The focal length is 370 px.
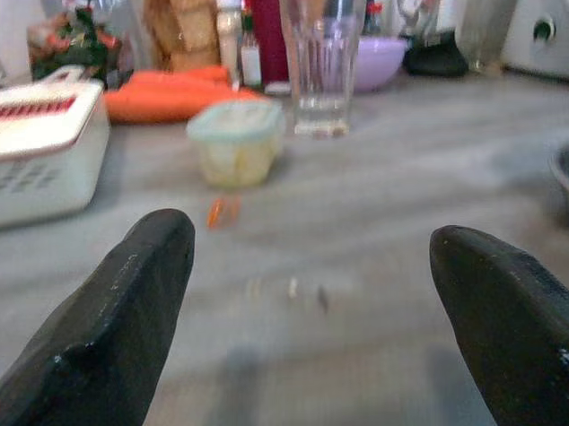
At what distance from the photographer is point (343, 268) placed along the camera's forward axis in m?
0.184

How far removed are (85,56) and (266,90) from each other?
23.7 centimetres

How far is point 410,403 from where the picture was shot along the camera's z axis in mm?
122

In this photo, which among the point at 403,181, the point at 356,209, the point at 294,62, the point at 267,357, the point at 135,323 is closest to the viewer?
the point at 135,323

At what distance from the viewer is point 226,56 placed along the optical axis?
1.781ft

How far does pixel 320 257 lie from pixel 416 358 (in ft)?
0.234

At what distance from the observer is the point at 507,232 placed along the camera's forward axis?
19.9 centimetres

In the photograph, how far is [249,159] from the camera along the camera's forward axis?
252 millimetres

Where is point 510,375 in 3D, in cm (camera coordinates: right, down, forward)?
(4.2, 3.0, 6.7)

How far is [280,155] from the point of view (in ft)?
1.053

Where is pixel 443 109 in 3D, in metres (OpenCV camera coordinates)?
(0.183, -0.119, 0.416)

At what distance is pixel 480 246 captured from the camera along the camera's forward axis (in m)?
0.081

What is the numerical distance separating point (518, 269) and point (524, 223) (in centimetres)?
16.4

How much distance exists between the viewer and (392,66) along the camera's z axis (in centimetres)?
48.6

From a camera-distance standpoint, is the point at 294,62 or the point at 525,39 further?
the point at 525,39

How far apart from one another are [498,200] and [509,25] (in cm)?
53.5

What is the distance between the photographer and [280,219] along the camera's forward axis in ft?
0.749

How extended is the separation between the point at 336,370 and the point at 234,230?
0.110 meters

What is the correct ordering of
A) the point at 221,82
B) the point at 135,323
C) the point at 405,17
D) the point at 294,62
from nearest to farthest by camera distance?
the point at 135,323 → the point at 294,62 → the point at 221,82 → the point at 405,17

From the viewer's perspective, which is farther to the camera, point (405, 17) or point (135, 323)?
point (405, 17)

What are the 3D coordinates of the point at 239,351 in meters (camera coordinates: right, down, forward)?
(-0.018, 0.055, 0.145)

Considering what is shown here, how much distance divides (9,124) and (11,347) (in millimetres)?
165

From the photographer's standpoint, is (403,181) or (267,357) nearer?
(267,357)
